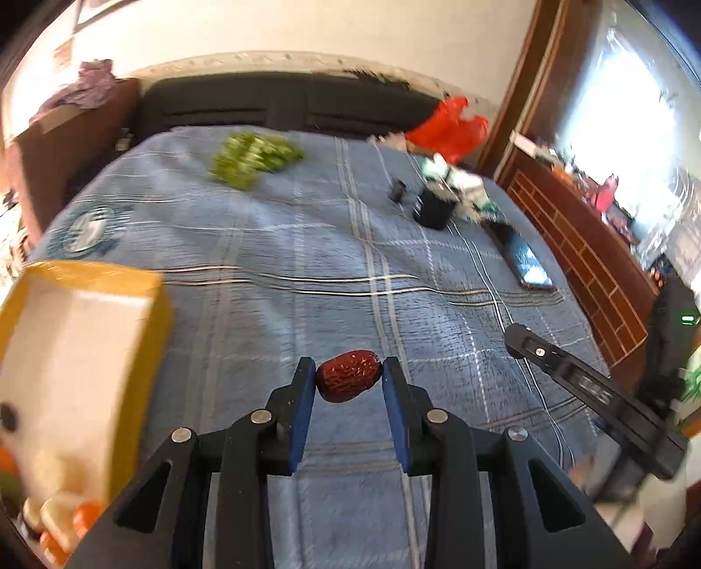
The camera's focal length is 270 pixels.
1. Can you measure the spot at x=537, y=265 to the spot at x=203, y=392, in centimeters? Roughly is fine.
46 cm.
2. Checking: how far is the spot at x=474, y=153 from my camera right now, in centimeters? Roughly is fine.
135 cm.
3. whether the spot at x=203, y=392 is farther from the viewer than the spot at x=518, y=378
Nope.
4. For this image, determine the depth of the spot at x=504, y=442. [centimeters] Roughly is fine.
6 cm.
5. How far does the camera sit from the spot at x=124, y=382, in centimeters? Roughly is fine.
12 cm.
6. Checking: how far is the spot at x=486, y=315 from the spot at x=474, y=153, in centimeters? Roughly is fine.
153 cm.
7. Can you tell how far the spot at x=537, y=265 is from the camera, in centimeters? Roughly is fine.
35 cm.
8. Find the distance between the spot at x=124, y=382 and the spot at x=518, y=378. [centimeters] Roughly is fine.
33 cm.
